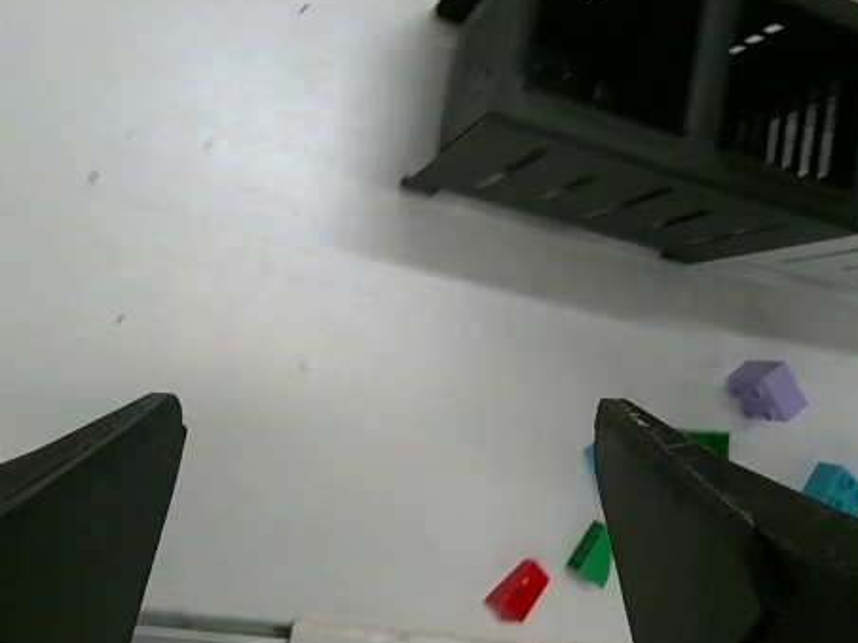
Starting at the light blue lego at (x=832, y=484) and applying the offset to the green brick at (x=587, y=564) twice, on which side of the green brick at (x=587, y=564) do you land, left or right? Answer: left
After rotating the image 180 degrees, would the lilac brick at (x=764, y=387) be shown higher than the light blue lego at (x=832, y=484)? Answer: no
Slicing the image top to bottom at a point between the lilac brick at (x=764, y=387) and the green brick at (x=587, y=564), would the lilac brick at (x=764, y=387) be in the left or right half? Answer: right
